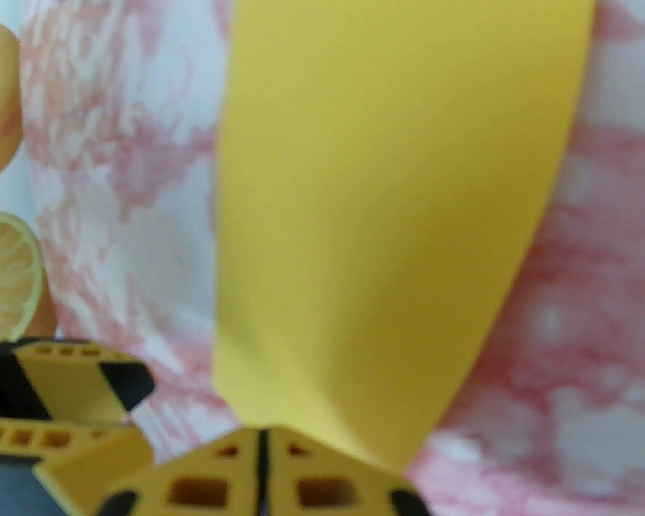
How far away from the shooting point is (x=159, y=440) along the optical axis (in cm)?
27.8

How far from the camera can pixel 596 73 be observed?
5.5cm

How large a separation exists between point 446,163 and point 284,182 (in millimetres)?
48

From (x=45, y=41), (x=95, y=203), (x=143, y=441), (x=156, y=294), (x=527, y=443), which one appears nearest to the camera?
(x=527, y=443)

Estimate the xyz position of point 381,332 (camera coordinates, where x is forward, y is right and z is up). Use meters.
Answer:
(0.104, 0.015, -0.018)

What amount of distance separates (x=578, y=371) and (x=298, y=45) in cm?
9.7

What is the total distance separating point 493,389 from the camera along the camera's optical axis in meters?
0.09

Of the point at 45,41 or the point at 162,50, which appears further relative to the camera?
the point at 45,41

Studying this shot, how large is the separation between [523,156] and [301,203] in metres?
0.06

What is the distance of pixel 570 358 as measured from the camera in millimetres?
71

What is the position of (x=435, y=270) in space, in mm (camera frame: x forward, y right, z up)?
(89, 24, -3)

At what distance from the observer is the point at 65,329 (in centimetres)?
46.9

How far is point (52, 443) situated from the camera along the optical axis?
0.335ft

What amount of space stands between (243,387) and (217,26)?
13.0 centimetres

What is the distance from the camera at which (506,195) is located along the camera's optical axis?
0.241ft

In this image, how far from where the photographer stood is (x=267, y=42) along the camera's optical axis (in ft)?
0.34

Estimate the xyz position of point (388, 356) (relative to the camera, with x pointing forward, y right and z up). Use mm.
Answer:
(104, 17, -24)

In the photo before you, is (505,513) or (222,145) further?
(222,145)

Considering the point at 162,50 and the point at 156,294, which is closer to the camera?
the point at 162,50

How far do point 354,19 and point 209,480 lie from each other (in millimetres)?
98

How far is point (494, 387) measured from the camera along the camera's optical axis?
85mm

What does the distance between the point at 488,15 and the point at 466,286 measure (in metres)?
0.05

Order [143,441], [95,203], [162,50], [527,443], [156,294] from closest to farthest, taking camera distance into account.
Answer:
1. [527,443]
2. [143,441]
3. [162,50]
4. [156,294]
5. [95,203]
